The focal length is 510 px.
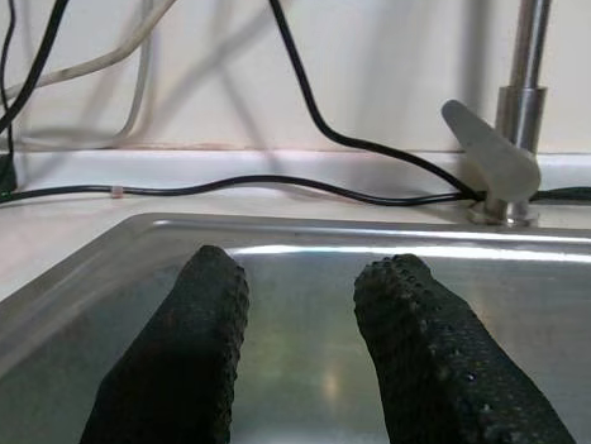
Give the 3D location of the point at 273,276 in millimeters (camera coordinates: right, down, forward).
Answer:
(-14, 35, 325)

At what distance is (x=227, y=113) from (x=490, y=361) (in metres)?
0.38

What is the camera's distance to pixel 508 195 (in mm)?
308

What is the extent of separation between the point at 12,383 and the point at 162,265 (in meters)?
0.11

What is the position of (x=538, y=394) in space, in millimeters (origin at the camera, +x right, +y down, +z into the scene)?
(31, 22, 65)

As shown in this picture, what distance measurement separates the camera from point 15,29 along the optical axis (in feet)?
1.34

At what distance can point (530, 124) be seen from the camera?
32.0 cm

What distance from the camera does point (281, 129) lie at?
0.42m

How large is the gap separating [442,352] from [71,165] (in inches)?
17.25

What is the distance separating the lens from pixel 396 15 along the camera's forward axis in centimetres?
37.8

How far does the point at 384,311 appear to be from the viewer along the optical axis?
9.1 centimetres

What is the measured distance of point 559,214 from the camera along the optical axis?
0.37 metres

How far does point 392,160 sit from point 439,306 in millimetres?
328

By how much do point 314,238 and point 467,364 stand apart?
0.27 meters

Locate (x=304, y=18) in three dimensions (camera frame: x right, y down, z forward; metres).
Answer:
(0.006, -0.153, 0.387)

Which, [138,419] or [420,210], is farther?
[420,210]

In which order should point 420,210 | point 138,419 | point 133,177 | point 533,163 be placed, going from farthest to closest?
1. point 133,177
2. point 420,210
3. point 533,163
4. point 138,419

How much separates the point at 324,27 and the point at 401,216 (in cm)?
15.4

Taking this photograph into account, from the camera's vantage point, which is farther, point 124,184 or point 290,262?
point 124,184

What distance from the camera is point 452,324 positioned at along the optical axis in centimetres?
7.5

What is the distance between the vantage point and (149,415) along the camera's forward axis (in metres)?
0.06

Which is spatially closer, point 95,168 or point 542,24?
point 542,24

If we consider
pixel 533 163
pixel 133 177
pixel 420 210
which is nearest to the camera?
pixel 533 163
